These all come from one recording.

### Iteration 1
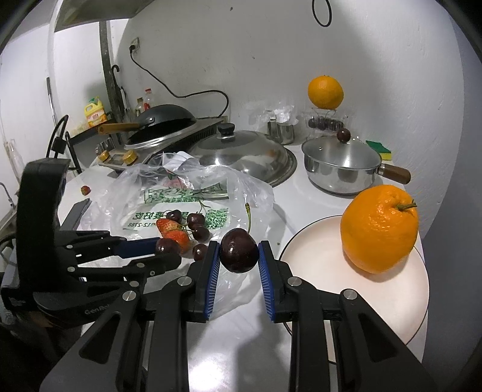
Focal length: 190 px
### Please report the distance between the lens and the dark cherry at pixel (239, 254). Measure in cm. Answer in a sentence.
The distance between the lens and the dark cherry at pixel (239, 254) is 11 centimetres.

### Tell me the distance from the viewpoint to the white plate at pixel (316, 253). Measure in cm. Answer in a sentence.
From the viewpoint of this photo, the white plate at pixel (316, 253) is 20 centimetres away.

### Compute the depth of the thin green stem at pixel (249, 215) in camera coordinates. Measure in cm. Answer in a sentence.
Measured from the camera, the thin green stem at pixel (249, 215) is 22 centimetres away.

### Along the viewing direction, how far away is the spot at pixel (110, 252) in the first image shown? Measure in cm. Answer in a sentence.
From where the picture was taken, the spot at pixel (110, 252) in the first image shown is about 15 centimetres away.


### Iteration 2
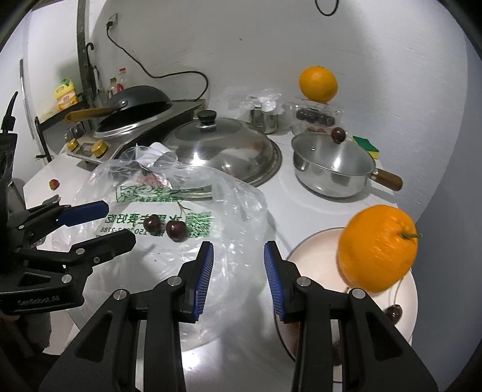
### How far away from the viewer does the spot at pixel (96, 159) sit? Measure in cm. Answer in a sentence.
The picture puts the spot at pixel (96, 159) at a depth of 32 centimetres.

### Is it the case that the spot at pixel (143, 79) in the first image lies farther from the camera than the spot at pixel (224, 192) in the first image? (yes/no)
Yes

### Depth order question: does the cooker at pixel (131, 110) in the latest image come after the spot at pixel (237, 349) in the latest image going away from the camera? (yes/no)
Yes

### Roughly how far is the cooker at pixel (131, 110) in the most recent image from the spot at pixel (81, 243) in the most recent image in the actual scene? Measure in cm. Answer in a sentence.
The distance from the cooker at pixel (131, 110) in the most recent image to the spot at pixel (81, 243) in the most recent image is 53 centimetres.

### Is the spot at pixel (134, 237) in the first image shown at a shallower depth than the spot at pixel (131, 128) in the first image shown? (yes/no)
Yes

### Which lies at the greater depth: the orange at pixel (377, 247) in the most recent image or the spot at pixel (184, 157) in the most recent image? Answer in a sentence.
Between the orange at pixel (377, 247) in the most recent image and the spot at pixel (184, 157) in the most recent image, the more distant from the lens is the spot at pixel (184, 157) in the most recent image.

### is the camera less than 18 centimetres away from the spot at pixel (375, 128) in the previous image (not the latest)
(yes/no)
No

